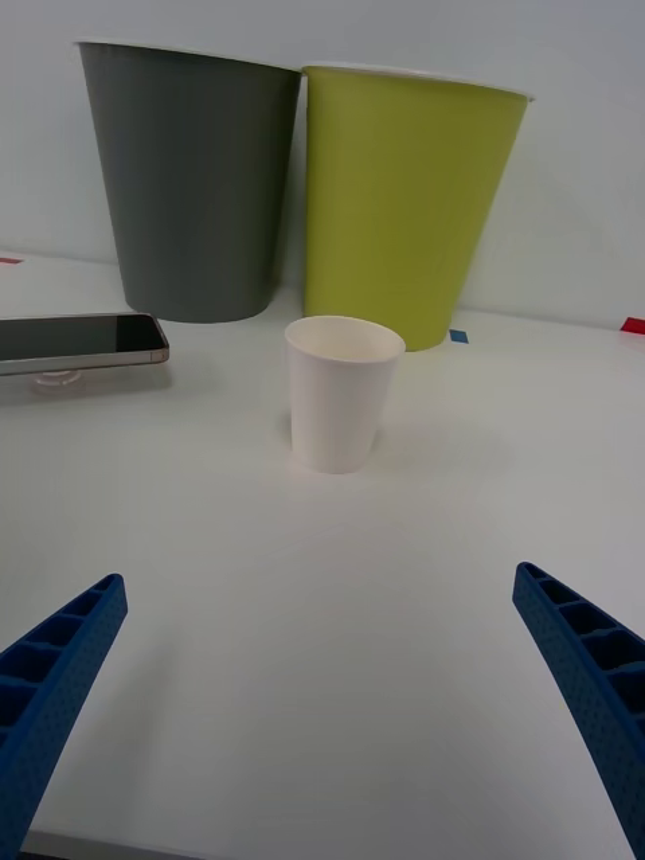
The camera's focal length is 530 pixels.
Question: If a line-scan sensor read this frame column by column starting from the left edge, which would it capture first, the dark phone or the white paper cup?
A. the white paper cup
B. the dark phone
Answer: B

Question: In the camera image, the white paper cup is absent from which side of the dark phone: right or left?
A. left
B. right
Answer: A

